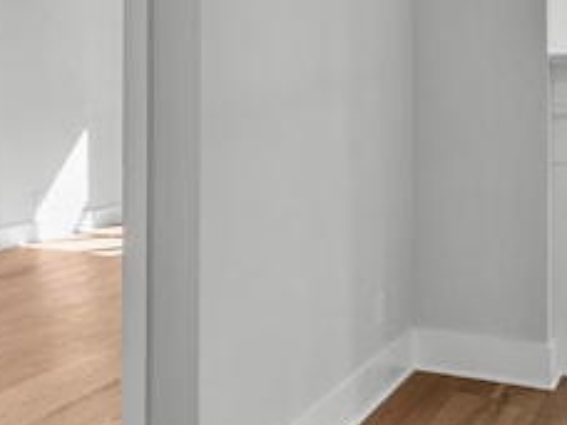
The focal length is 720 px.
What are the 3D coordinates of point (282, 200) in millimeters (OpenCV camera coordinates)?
(9, -45, 2256)

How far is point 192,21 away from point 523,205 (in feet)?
5.65

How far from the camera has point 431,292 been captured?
10.5 feet

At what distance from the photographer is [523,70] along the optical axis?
2856 millimetres

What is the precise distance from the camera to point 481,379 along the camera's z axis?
310 centimetres

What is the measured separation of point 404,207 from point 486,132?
476 mm

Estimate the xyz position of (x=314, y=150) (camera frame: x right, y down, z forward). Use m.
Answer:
(0.11, -0.21, 2.41)

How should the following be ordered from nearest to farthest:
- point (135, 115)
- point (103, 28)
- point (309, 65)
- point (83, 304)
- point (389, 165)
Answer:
1. point (135, 115)
2. point (309, 65)
3. point (389, 165)
4. point (83, 304)
5. point (103, 28)

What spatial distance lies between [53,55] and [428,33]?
4.59m

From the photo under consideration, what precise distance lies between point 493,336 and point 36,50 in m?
5.02

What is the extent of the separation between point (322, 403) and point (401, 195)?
0.95 meters

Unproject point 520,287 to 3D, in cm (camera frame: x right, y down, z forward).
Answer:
(100, 31, 299)

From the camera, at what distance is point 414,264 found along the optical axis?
3205mm

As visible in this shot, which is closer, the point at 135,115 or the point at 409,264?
the point at 135,115

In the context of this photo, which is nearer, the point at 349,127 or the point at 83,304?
the point at 349,127

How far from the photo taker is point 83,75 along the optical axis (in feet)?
23.2

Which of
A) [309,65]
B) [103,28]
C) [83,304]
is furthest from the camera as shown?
[103,28]

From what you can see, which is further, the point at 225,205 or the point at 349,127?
the point at 349,127

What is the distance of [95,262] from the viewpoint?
5798 mm

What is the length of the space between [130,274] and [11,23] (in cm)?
503

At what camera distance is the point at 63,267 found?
569cm

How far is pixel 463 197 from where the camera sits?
3.09 m

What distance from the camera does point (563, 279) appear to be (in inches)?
117
